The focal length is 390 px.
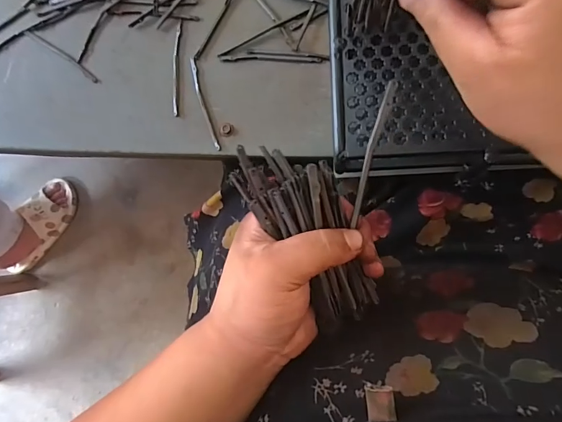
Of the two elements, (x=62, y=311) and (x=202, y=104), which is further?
(x=62, y=311)

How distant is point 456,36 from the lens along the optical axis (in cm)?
17.7

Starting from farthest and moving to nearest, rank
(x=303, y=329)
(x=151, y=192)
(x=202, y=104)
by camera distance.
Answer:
(x=151, y=192), (x=202, y=104), (x=303, y=329)

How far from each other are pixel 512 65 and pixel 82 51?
396mm

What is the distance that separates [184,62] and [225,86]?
0.162 feet

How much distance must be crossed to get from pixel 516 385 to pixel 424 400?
52 mm

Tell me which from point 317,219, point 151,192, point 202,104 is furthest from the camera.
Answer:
point 151,192

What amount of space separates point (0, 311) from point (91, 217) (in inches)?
11.64

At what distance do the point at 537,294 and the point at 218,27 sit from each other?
35.8 cm

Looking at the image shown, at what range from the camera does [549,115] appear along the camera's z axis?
167 millimetres

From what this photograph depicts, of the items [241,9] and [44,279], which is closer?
[241,9]

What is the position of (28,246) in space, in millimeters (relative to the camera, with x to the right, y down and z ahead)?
(-567, 80, 884)

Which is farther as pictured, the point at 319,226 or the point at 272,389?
the point at 272,389

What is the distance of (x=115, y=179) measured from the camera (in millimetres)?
933

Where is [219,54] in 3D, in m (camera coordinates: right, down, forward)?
(-0.060, -0.153, 0.379)

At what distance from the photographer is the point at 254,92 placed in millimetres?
367

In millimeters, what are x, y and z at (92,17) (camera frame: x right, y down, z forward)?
(-193, -199, 401)

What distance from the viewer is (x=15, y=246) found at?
86.8 cm

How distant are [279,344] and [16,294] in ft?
3.050

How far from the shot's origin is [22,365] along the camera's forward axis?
903 mm

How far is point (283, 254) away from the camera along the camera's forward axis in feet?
0.700

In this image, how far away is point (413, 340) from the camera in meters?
0.249

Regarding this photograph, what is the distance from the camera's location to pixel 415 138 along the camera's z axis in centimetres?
25.3
